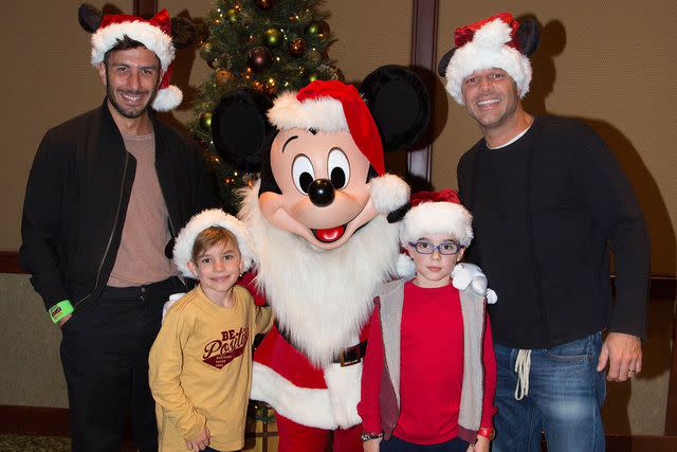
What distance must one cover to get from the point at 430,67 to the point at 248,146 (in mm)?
1498

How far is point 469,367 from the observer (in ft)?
6.02

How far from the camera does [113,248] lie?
6.91 ft

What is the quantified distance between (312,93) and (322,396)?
1.04 metres

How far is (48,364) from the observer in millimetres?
3516

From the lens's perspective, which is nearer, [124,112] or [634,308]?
[634,308]

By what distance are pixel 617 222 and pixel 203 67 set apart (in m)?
2.45

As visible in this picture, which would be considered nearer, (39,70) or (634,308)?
(634,308)

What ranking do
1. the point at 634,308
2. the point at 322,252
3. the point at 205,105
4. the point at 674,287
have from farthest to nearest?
the point at 674,287
the point at 205,105
the point at 322,252
the point at 634,308

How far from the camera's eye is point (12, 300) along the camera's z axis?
11.2 ft

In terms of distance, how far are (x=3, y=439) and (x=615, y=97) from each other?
3.98 metres

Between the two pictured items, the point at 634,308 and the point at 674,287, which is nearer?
the point at 634,308

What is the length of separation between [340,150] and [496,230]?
580 mm

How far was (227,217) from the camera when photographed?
2031 millimetres

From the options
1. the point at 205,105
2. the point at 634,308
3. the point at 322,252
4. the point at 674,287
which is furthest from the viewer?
the point at 674,287

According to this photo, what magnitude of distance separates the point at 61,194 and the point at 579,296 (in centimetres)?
180

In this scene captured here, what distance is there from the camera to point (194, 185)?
93.0 inches

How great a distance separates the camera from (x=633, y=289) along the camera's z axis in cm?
173

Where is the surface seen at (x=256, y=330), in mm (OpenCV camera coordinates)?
(-300, 383, 2160)

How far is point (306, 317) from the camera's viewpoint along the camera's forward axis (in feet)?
6.68

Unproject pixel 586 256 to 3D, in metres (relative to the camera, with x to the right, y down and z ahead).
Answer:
(0.78, 0.10, 1.86)

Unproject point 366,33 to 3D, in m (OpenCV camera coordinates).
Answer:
(0.16, -1.08, 3.30)

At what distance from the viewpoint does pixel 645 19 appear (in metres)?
3.18
